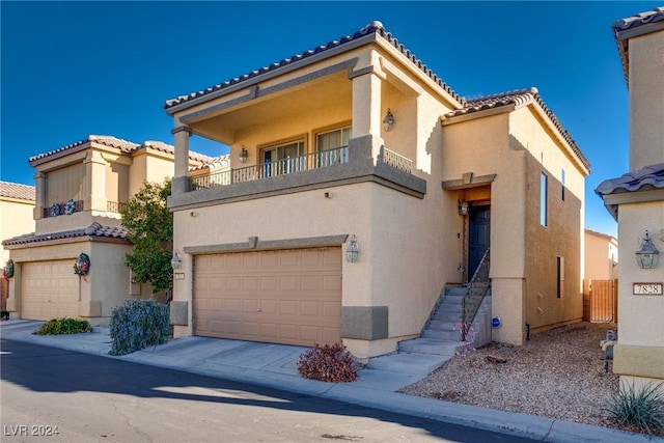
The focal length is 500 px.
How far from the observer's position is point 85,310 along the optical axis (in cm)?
1852

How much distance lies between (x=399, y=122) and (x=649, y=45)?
5.85 metres

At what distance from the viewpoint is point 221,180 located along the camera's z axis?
2175 cm

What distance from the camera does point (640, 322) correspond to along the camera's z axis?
781 centimetres

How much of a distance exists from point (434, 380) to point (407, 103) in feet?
23.8

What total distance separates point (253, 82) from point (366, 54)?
3712 mm

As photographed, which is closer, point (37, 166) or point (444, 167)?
point (444, 167)

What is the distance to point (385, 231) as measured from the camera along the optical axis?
11594 mm

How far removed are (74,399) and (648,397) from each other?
8.99 meters

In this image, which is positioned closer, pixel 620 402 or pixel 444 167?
pixel 620 402

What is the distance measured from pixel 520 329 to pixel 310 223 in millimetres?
5968

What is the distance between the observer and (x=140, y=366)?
1163cm

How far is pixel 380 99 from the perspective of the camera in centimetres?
1259

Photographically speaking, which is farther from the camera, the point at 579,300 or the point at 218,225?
the point at 579,300

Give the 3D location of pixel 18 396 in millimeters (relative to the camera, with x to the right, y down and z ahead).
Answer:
(-5239, 2927, 8336)

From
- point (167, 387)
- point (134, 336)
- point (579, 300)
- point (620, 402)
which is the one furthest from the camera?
point (579, 300)

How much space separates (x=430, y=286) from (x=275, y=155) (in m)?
6.79

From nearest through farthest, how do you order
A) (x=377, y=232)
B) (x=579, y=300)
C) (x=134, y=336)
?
(x=377, y=232) → (x=134, y=336) → (x=579, y=300)

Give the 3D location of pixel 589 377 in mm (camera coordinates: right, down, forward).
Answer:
(4820, 2910, 9336)

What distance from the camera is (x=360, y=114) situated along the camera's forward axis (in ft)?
38.3

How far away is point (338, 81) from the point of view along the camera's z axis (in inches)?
505

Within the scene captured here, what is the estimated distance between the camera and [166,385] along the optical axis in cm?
952

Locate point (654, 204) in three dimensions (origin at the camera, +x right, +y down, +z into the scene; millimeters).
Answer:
(5043, -260, 7816)
